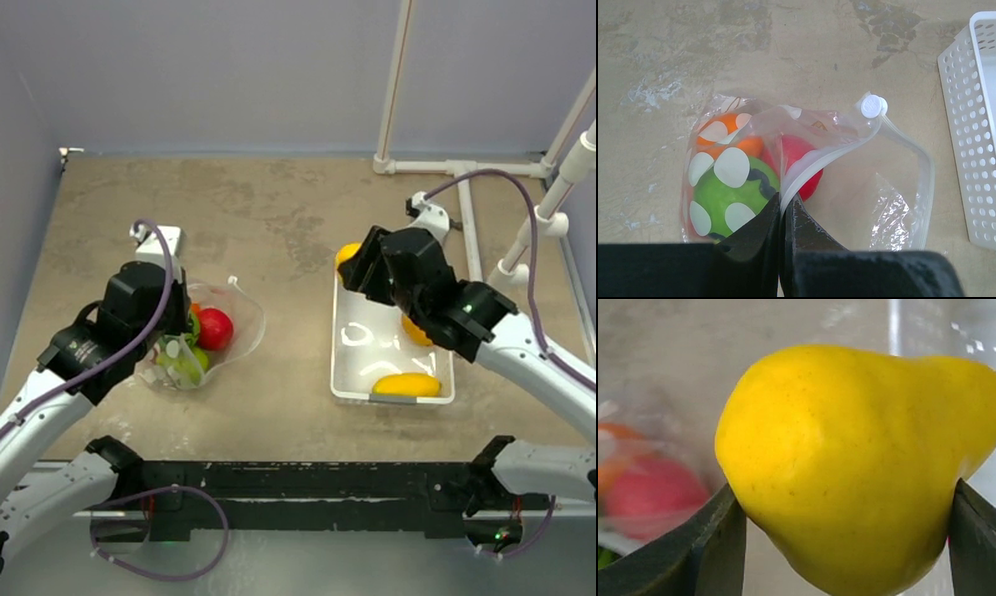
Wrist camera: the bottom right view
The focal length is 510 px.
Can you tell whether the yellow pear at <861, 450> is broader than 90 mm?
no
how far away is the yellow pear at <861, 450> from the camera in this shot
About 113 mm.
